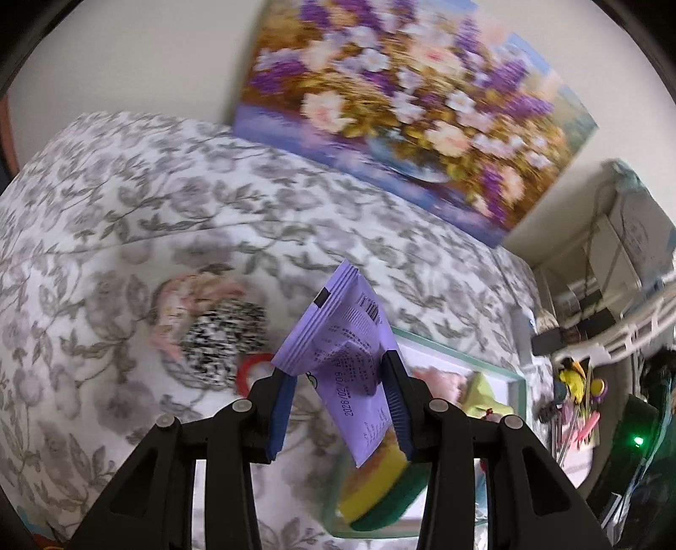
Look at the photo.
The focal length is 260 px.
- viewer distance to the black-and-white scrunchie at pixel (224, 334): 208 millimeters
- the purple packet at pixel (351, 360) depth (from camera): 106 millimeters
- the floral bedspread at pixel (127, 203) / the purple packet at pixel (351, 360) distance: 359 millimeters
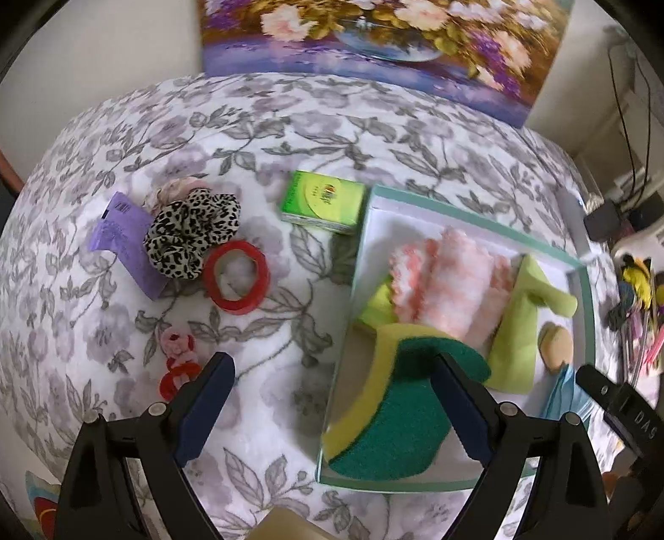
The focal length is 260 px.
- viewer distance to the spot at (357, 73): 335 millimeters
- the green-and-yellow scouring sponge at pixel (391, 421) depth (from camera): 113 millimeters
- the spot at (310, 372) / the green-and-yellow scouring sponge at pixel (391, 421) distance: 82 millimeters
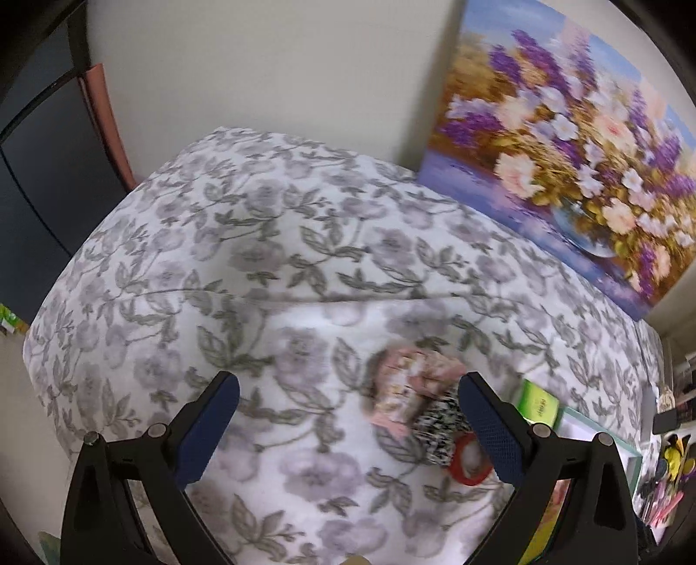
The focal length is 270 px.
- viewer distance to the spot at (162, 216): 349 millimeters
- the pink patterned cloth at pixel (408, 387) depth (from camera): 235 millimeters
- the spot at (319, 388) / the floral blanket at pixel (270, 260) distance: 165 millimeters
